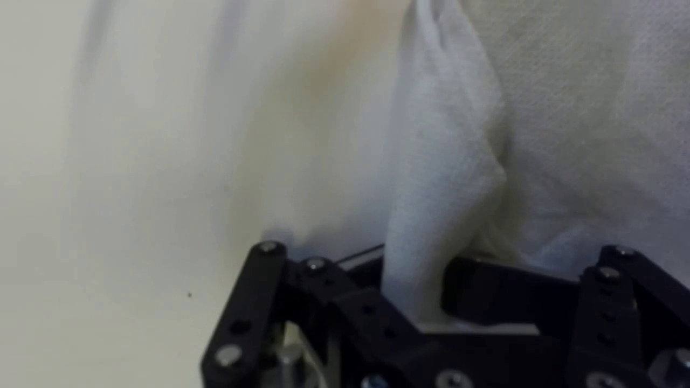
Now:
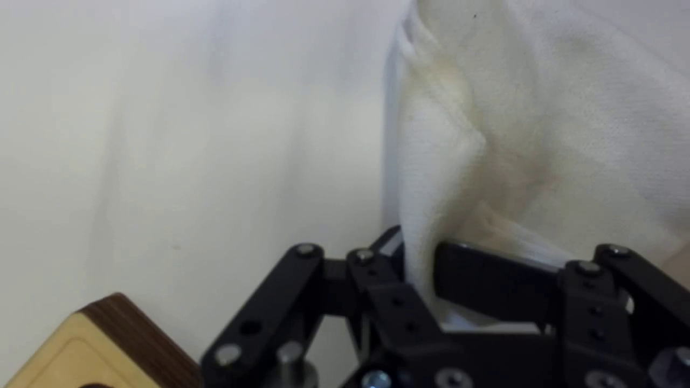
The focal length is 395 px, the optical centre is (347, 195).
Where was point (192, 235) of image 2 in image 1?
out of view
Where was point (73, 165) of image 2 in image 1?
out of view
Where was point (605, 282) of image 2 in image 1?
on the gripper
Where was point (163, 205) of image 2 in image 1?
out of view
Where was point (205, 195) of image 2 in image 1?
out of view
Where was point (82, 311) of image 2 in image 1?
out of view
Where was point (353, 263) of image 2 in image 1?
on the gripper
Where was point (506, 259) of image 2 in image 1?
moved
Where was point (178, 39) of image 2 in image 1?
out of view
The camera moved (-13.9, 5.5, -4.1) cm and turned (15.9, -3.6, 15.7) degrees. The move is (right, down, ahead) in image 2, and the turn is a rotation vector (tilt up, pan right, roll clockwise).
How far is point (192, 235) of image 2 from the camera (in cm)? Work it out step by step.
Match in image 1: out of view, so can't triangulate
Estimated depth ≈ 18.2 cm
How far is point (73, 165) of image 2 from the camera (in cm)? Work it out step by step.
Match in image 1: out of view, so can't triangulate
Estimated depth ≈ 18.5 cm
